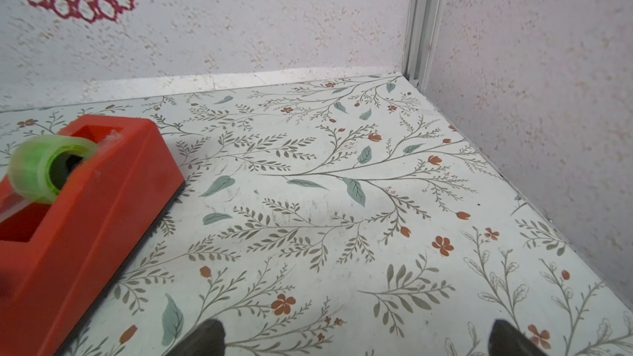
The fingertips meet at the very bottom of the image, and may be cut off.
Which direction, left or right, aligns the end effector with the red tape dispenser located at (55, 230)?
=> Left.
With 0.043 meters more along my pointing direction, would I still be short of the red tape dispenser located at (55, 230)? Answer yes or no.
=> yes
